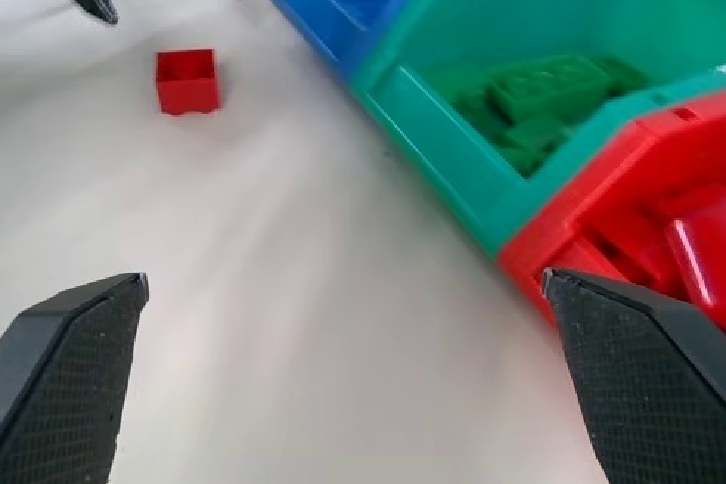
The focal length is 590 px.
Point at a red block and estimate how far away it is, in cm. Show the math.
Location: (186, 74)
Edge pixels: (185, 50), (189, 110)
Apparent span = sqrt((189 - 185)**2 + (110 - 50)**2) = 60 px
Physical span ~ 3.2 cm
Depth = focal length * physical span / apparent span = 590 * 3.2 / 60 = 31.5 cm
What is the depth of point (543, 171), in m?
0.21
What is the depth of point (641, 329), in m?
0.08
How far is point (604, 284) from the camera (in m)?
0.09
